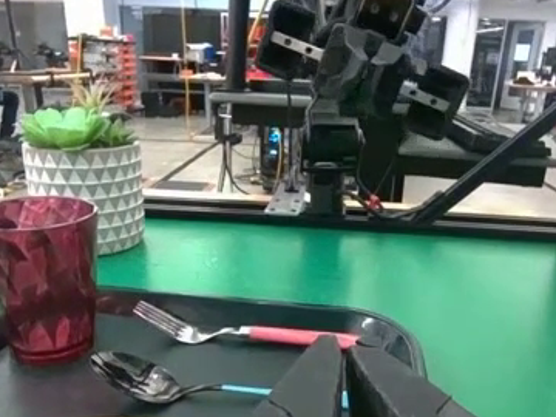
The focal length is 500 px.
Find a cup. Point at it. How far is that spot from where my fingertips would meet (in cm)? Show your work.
Where the fingertips would meet: pixel (344, 356), depth ≈ 11.0 cm
Cup: pixel (33, 277), depth ≈ 38.4 cm
Forward = object depth - fingertip depth = 38.4 - 11.0 = 27.4 cm
Right of the fingertips ≈ -21.5 cm
Down from the fingertips ≈ -1.3 cm
Distance = √(forward² + right² + down²) = √(27.4² + (-21.5)² + (-1.3)²) = 34.9 cm
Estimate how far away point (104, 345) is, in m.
0.446
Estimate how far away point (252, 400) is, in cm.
37.2
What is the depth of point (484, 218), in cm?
80.5
